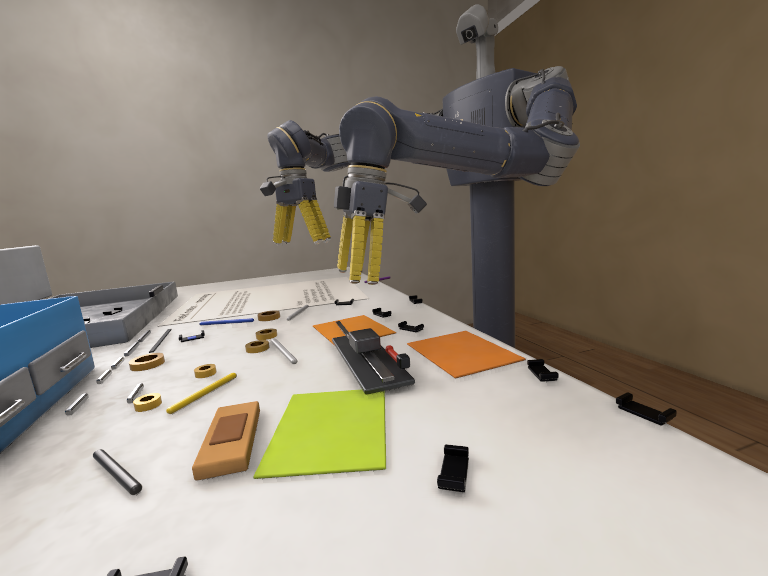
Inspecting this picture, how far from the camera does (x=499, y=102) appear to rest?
110.4 centimetres

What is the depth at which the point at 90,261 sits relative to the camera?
7.401 feet

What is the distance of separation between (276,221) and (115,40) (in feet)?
6.987

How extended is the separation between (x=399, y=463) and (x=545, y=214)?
2906mm

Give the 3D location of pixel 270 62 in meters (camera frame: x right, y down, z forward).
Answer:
(-0.728, -1.446, 2.382)

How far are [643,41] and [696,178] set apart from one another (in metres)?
0.829

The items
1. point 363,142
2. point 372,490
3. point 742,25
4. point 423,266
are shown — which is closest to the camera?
point 372,490

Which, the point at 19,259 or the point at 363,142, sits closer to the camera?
the point at 363,142

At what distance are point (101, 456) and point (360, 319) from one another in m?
0.581

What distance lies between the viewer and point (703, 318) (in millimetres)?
1942

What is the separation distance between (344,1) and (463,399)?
9.349ft

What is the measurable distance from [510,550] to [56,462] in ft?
1.688

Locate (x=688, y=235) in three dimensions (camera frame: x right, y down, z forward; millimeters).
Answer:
(1604, -277, 1957)

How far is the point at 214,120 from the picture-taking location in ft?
7.670

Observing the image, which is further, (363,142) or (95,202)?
(95,202)

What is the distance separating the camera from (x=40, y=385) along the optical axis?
55.4cm

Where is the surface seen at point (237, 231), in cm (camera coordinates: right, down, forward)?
(-98.1, -37.8, 248.8)

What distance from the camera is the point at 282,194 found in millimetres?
897

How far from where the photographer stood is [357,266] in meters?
0.579

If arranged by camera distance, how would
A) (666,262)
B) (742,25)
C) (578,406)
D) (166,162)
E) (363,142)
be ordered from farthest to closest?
(166,162) > (666,262) > (742,25) > (363,142) > (578,406)

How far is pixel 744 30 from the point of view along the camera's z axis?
163.3cm

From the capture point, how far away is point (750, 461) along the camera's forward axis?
1.361 m

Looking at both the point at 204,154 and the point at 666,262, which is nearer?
the point at 666,262
